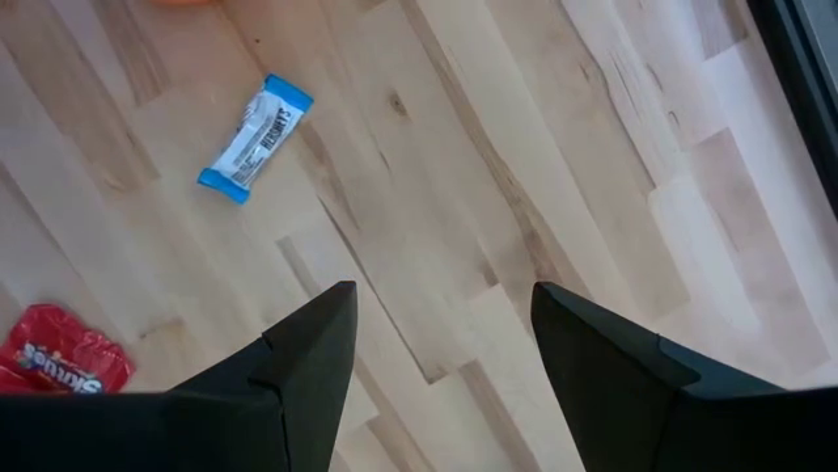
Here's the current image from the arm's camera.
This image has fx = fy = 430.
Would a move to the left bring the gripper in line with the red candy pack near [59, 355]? Yep.
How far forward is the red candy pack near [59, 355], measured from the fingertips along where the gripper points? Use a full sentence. To be level with the red candy pack near [59, 355], the gripper must still advance 15.1 centimetres.
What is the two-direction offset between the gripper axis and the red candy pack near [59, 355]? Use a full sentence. To line the gripper up with the red candy pack near [59, 355] in its own frame, it should move 26.3 centimetres left and 12.9 centimetres down.
